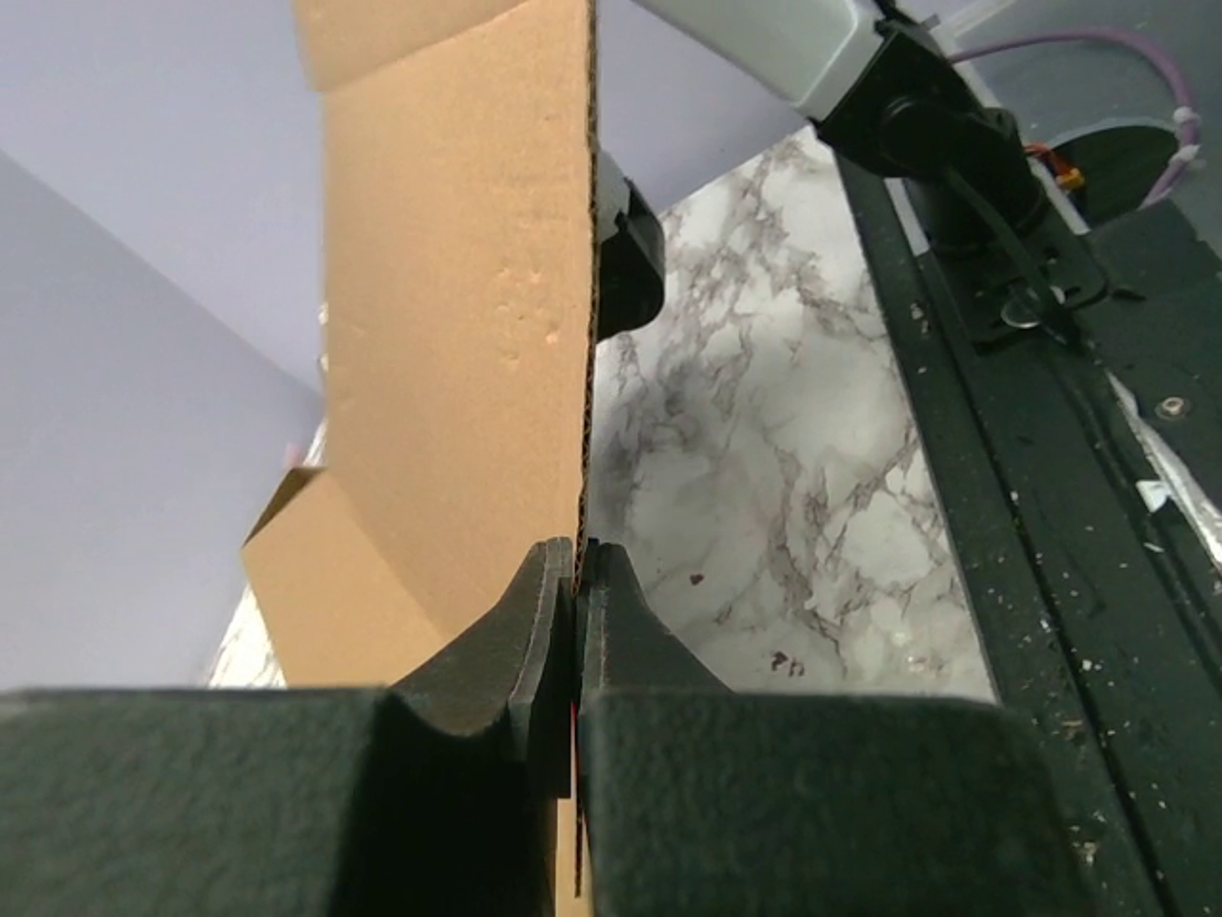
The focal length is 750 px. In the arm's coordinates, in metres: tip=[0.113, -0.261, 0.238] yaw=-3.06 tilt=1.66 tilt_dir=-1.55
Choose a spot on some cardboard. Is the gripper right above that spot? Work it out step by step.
Cardboard: at (455, 100)
Where the gripper would land: (951, 876)
Gap right in the picture ≈ -0.001 m
Gap up in the picture ≈ 0.116 m
Picture right, in the arm's axes = (cos(yaw), sin(yaw)) = (cos(-3.06), sin(-3.06)) = (-0.997, -0.082)
Picture up, in the arm's axes = (-sin(yaw), cos(yaw)) = (0.082, -0.997)
Move = gap right · picture right + gap up · picture up = -0.001 · (-0.997, -0.082) + 0.116 · (0.082, -0.997) = (0.011, -0.116) m
Target = tip + move = (0.113, -0.261) + (0.011, -0.116) = (0.124, -0.377) m
Length of the move = √(0.011² + (-0.116)²) = 0.117 m
Lined up (within 0.02 m)? 0.117 ≥ 0.02, so no
